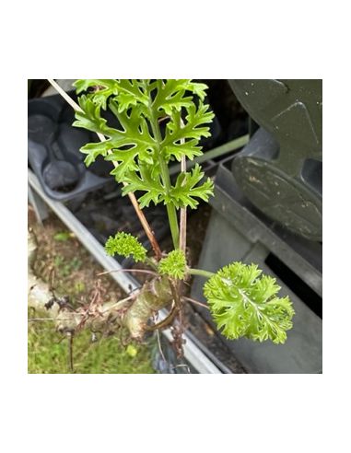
viewer distance to the reddish-brown stem at column 114, row 163: 46.1 cm
the green lobed leaf at column 140, row 134 depth estimate: 43.6 cm
point column 238, row 319 z distance from camera: 44.6 cm
point column 122, row 214 vs point column 239, row 202 depth delta: 16.0 cm
the metal rail at column 111, row 265 z distance from camera: 69.0 cm
measured distance the reddish-brown stem at column 114, row 163 to the green lobed leaf at column 140, row 134: 3.3 cm
point column 236, row 316 z distance from camera: 44.6 cm
real distance the metal rail at column 111, row 265 to point column 122, row 214: 10.9 cm
